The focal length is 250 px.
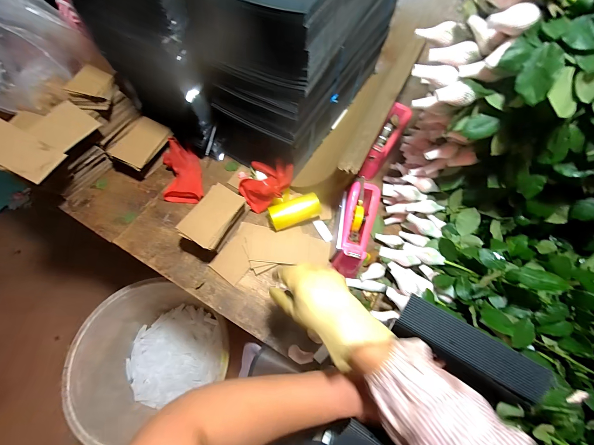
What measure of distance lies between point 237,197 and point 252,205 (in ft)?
0.273

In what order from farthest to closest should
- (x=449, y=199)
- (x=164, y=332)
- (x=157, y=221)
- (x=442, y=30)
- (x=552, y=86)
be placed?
(x=164, y=332)
(x=157, y=221)
(x=449, y=199)
(x=442, y=30)
(x=552, y=86)

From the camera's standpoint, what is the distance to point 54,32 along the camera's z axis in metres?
0.661

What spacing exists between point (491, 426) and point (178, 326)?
122.3cm

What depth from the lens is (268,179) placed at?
0.636 m

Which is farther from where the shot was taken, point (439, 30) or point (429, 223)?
point (429, 223)

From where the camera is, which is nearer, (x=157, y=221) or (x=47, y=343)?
(x=157, y=221)

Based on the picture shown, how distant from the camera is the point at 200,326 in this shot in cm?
121.9

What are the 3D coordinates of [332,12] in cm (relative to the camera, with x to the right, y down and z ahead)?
(5.4, -32.4, 39.2)

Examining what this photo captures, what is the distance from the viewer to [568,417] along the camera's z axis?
0.365m

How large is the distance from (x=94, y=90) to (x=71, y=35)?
295 millimetres

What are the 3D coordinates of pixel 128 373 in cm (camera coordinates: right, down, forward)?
(-72.1, 64.7, 108.8)

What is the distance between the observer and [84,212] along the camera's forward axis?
638 mm

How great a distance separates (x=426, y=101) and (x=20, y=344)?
6.601 feet

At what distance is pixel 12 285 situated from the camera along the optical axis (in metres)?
1.405

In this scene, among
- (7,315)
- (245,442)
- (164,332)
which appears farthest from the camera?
(7,315)

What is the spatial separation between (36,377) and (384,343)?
1.709 m

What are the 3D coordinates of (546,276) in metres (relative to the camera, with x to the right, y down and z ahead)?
(0.384, 0.083, 0.392)

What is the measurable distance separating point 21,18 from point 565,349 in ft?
4.258

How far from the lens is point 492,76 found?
0.378m

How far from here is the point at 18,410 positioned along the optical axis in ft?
3.793

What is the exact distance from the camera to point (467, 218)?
1.795 feet

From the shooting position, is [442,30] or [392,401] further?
[442,30]
